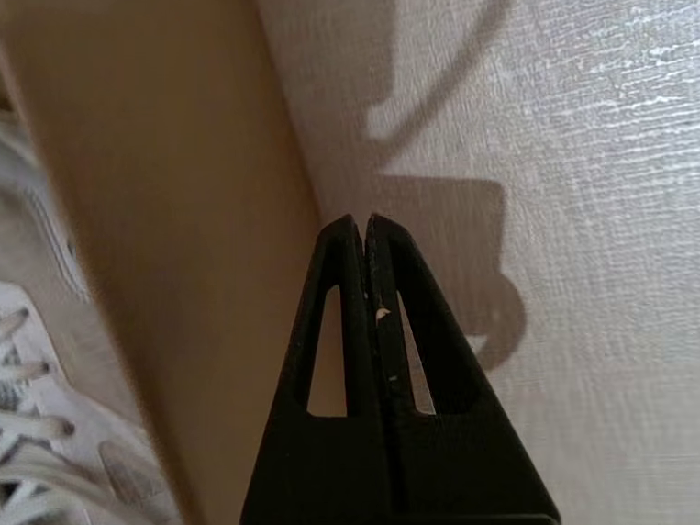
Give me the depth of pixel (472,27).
The depth is 0.183 m.
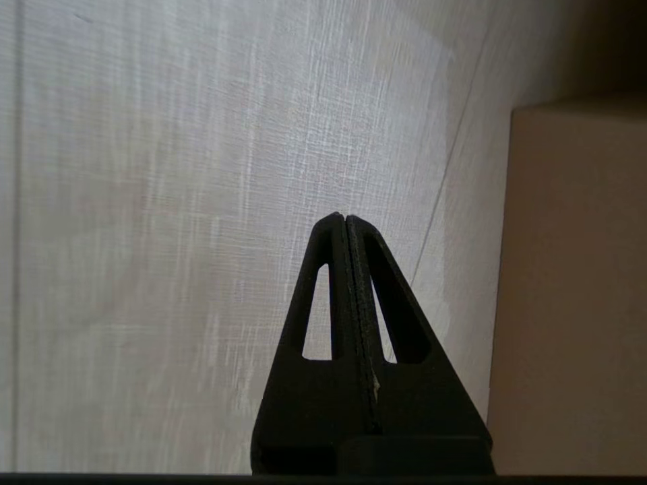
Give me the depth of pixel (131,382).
The depth is 0.216 m.
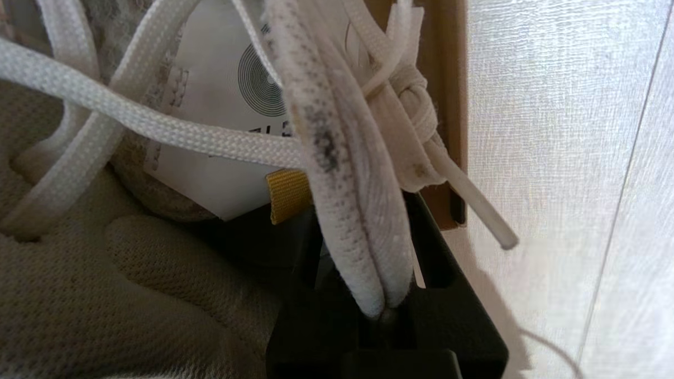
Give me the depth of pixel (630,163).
The depth is 0.274 m.
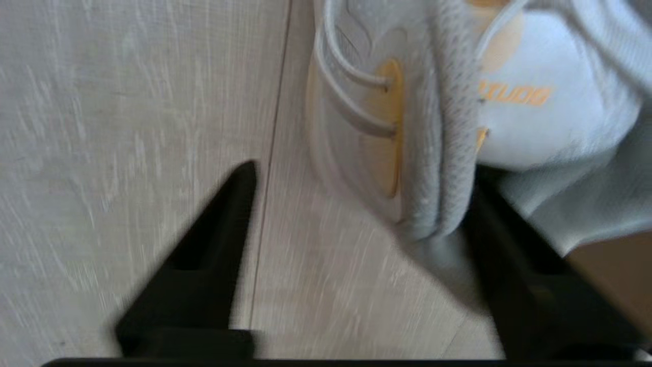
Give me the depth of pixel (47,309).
The depth is 0.205 m.
